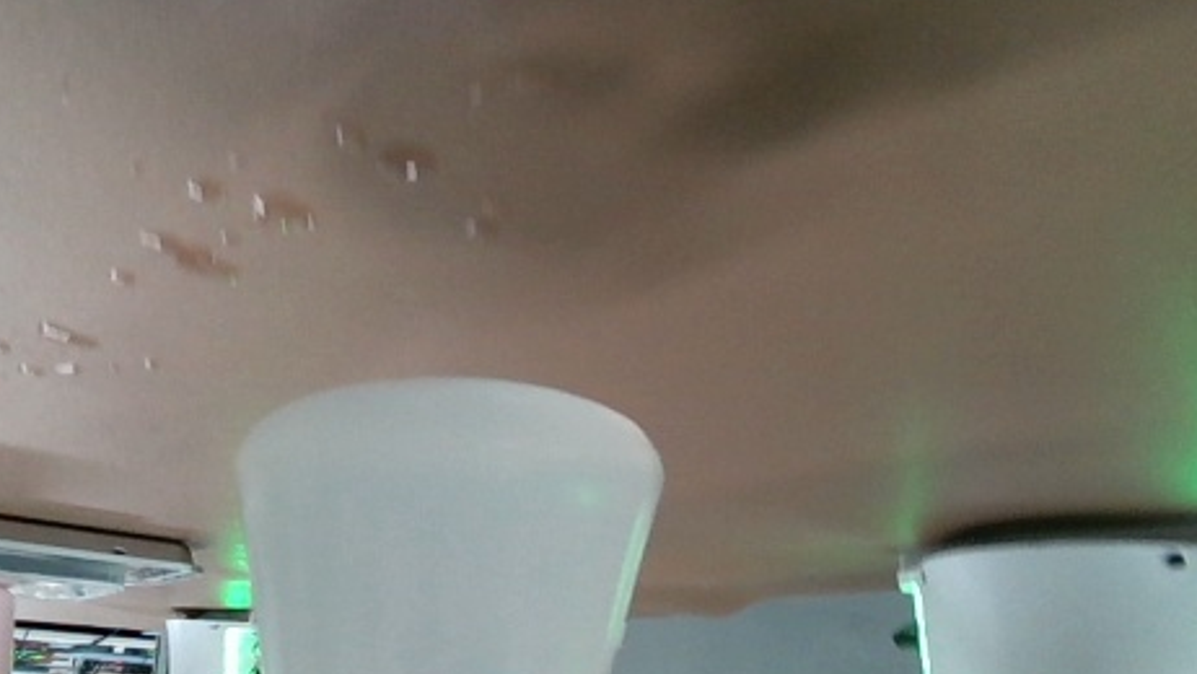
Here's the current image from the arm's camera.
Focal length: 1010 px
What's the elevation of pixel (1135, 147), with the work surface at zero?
0 millimeters.
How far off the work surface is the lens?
102 millimeters.
